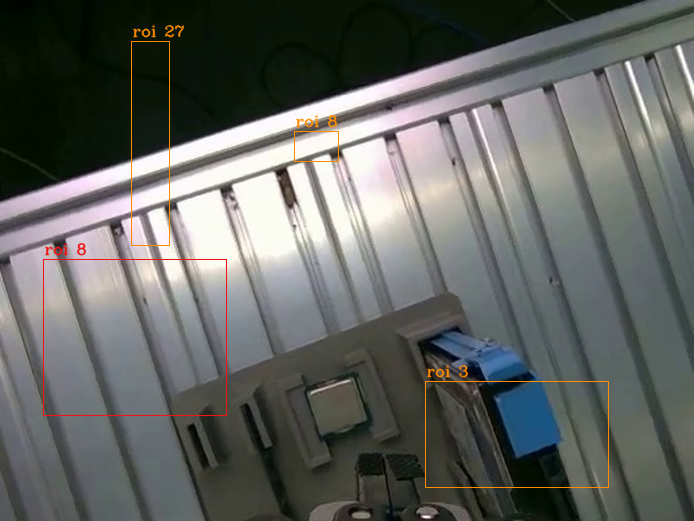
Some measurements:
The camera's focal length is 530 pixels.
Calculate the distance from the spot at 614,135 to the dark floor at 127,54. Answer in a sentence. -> The distance separating the spot at 614,135 and the dark floor at 127,54 is roughly 1127 mm.
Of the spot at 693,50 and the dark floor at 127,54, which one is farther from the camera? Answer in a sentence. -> Ranking the dark floor at 127,54 and the spot at 693,50 by depth, the farther comes out as the dark floor at 127,54.
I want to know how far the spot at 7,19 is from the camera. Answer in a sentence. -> Seen from the camera, the spot at 7,19 lies at a depth of 1195 mm.
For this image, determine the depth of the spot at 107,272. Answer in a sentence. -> The distance from the camera to the spot at 107,272 is 364 mm.
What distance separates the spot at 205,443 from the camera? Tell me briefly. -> The depth at the spot at 205,443 is 328 mm.
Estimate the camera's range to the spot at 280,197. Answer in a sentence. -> The z-distance from the camera to the spot at 280,197 is 368 mm.
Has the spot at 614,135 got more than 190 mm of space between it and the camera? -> yes
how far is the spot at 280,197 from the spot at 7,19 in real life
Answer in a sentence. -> Going straight from the spot at 7,19 to the spot at 280,197 covers 1200 mm.
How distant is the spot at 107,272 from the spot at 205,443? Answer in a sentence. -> A straight line from the spot at 205,443 to the spot at 107,272 would be 135 mm long.
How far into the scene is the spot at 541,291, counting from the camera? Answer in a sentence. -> From the viewpoint of this photo, the spot at 541,291 is 372 mm away.
